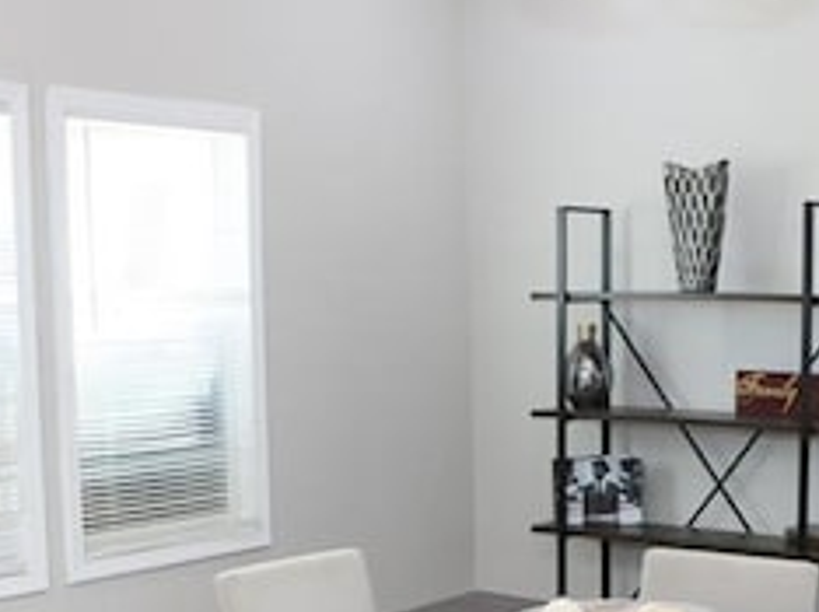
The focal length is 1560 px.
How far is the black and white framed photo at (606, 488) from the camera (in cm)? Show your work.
Opposite edges: (556, 480), (645, 480)
Real size ~ 30.7 cm
Size in the image = 645 - 556 = 89 px
Distance from the camera = focal length * real size / size in the image = 1560 * 30.7 / 89 = 538.1 cm
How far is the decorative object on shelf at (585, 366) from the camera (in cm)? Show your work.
Opposite edges: (587, 322), (587, 410)
Real size ~ 30.5 cm
Size in the image = 410 - 322 = 88 px
Distance from the camera = focal length * real size / size in the image = 1560 * 30.5 / 88 = 540.7 cm
